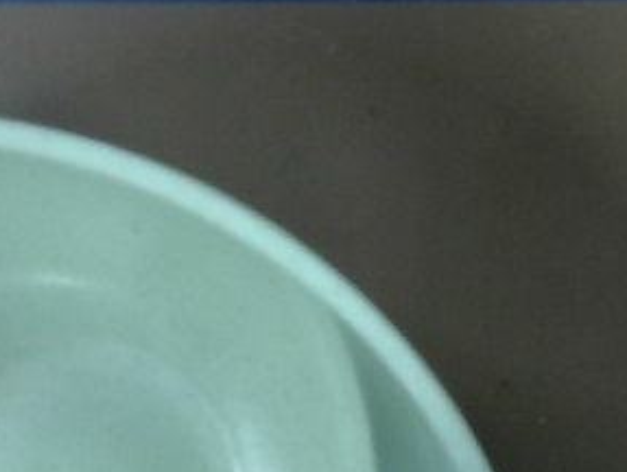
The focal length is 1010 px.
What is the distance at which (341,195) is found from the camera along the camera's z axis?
0.165 m

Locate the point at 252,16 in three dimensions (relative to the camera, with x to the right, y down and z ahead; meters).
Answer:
(-0.010, -0.035, 0.160)

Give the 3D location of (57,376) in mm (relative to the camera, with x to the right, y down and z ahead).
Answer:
(-40, 22, 163)

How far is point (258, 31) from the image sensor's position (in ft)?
0.526

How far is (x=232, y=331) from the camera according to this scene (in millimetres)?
154

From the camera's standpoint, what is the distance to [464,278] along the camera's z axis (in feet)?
0.548

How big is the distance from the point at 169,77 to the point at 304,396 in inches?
2.16

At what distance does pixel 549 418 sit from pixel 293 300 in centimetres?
5.4

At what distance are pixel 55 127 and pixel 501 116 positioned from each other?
0.236 ft

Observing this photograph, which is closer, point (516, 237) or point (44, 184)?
point (44, 184)

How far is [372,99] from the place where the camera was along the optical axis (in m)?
0.161

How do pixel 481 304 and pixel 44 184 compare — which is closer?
pixel 44 184

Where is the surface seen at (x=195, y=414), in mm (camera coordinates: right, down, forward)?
(-19, 28, 163)

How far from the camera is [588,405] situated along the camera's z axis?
17.1 cm

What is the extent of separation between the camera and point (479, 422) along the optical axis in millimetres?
172

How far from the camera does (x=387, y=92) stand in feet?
0.528

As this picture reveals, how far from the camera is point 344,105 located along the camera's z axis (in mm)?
162

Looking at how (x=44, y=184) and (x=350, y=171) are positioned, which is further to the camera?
(x=350, y=171)

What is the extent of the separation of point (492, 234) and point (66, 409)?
7.4cm

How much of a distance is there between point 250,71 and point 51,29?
3.2 centimetres

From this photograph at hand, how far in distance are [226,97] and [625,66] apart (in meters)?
0.064
